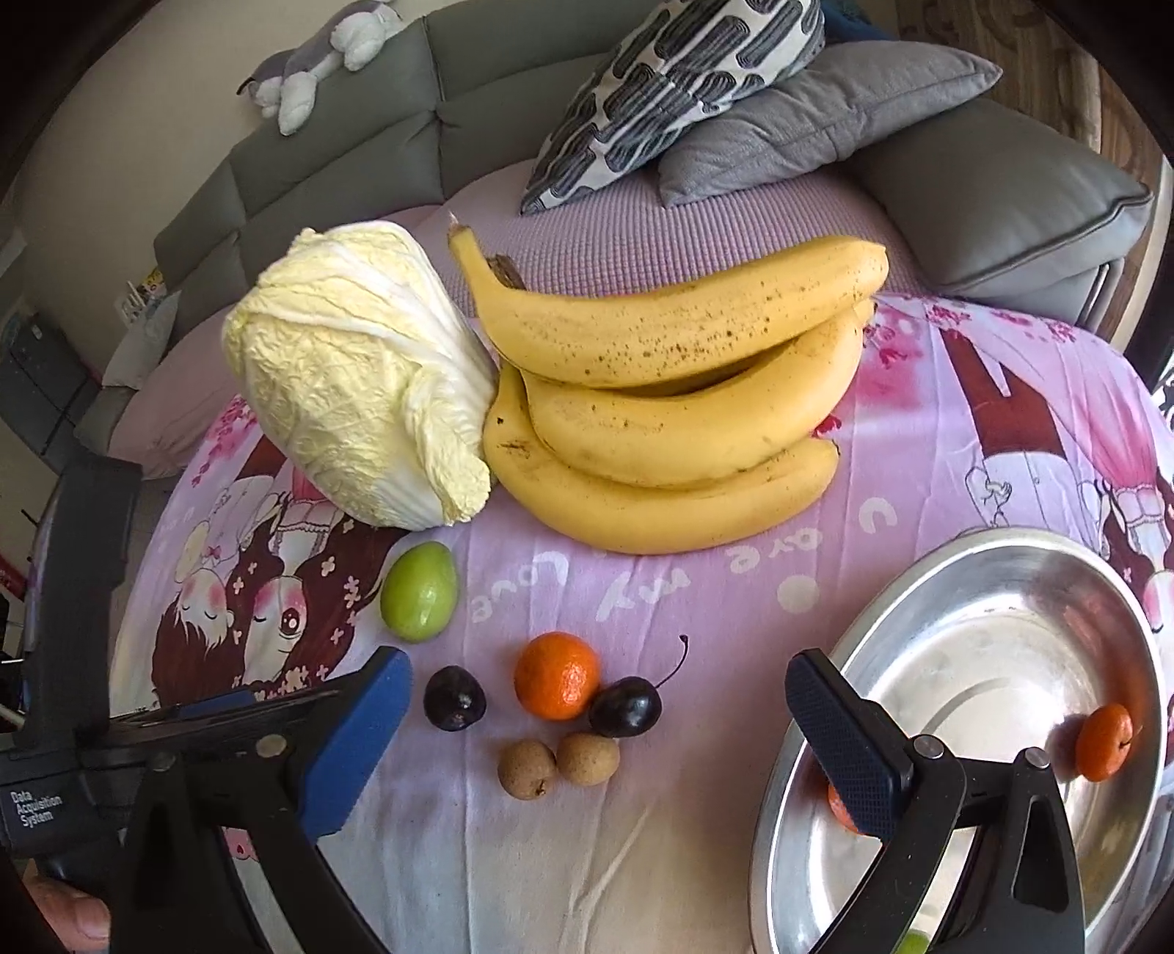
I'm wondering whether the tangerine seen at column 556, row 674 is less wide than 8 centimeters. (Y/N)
Y
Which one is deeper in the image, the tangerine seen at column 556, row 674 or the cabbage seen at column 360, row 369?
tangerine
